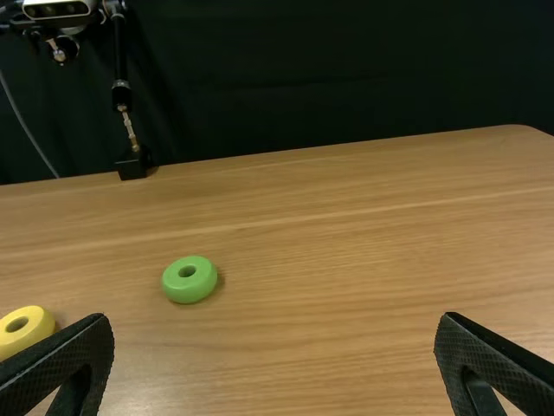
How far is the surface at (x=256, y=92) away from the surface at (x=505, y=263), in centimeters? My estimate is 52.3 centimeters.
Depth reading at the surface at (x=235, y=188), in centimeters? The depth is 51.0 centimeters.
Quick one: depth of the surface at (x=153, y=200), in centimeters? About 50.6 centimeters.
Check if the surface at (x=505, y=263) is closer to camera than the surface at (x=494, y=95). yes
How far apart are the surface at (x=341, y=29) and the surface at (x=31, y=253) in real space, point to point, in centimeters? Roughly 61.2 centimeters.
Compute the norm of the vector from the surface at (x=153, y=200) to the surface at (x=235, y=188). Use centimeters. They're about 12.4 centimeters apart.
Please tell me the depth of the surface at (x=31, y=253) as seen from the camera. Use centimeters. The camera is 42.2 centimeters from the surface at (x=31, y=253).
